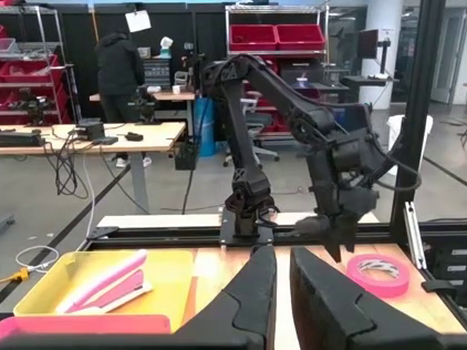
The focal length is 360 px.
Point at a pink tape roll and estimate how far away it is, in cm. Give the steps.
Position in the image: (387, 288)
Edges: (349, 259), (408, 288)
Span in pixels = √((408 - 349)² + (288 - 259)²) = 66 px
Physical span ≈ 12.6 cm
Distance = focal length × physical span / span in pixels = 360 × 12.6 / 66 = 68.7 cm
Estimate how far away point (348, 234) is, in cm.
68.9
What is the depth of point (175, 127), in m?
2.40
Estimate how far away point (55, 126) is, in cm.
245.1
